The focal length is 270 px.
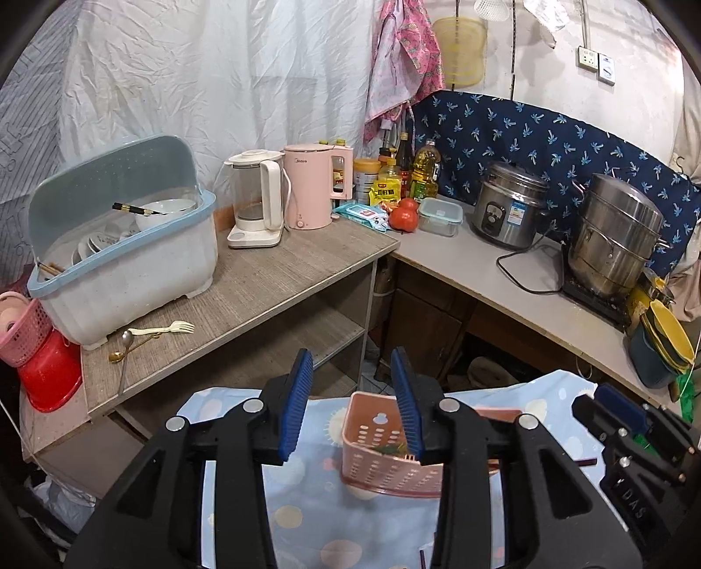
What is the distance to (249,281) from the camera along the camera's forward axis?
53.6 cm

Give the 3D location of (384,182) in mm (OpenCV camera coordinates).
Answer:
(113, -347, 870)

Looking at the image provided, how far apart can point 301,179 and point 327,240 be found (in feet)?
0.585

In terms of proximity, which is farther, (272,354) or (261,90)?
(272,354)

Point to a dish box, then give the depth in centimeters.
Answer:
(127, 262), 31.8 centimeters

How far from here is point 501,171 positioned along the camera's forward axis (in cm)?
70.1

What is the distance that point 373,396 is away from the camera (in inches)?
10.00

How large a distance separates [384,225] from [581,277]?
64.1 cm

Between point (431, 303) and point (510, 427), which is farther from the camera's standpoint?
point (431, 303)

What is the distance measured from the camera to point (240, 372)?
73.3cm

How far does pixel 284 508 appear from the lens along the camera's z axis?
24.1 centimetres

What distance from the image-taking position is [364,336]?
952 mm

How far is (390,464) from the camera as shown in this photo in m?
0.208

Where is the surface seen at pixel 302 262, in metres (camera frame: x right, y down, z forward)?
(-0.109, -0.049, 0.608)

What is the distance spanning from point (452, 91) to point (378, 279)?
0.881 metres

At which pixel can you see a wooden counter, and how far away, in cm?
(272, 280), 54.5 cm

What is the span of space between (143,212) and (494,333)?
0.944 metres

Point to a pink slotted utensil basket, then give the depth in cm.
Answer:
(376, 468), 22.4 cm

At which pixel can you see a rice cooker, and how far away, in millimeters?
(510, 210), 713 millimeters

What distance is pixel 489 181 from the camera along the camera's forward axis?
2.469 ft

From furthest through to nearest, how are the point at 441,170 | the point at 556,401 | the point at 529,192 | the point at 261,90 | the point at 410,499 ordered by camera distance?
1. the point at 441,170
2. the point at 529,192
3. the point at 261,90
4. the point at 556,401
5. the point at 410,499
